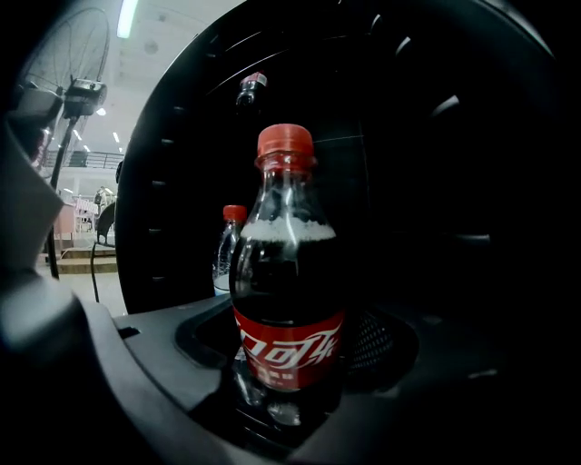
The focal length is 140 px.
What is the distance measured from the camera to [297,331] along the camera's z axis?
55mm

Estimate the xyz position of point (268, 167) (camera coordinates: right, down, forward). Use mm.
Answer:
(-13, -32, 70)

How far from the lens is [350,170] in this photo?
296 millimetres

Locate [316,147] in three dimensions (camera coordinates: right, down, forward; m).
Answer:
(0.062, -0.208, 0.325)

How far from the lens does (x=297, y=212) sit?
0.214ft

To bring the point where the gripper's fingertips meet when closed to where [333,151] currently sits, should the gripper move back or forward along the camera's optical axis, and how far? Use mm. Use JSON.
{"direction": "forward", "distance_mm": 202}

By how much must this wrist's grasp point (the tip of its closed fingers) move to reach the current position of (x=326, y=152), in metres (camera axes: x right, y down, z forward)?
(0.092, -0.243, 0.209)

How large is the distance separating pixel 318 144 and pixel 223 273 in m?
0.36

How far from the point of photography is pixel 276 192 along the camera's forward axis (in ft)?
0.23

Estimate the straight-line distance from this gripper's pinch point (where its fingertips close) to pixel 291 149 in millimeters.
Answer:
102

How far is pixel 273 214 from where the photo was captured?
0.220 feet

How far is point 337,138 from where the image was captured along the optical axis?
0.30 m

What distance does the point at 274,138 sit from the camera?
0.217 ft

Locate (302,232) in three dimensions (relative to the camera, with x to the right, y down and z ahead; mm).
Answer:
(5, 3, 62)

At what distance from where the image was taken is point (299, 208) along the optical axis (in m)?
0.07

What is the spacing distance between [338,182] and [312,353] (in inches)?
12.75

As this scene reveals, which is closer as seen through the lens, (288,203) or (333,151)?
(288,203)

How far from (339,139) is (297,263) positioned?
359 millimetres

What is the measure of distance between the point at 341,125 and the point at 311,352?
0.42 m

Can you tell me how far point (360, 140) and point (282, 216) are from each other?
345 millimetres

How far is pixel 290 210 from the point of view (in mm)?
65

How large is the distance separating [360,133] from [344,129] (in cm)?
4.2
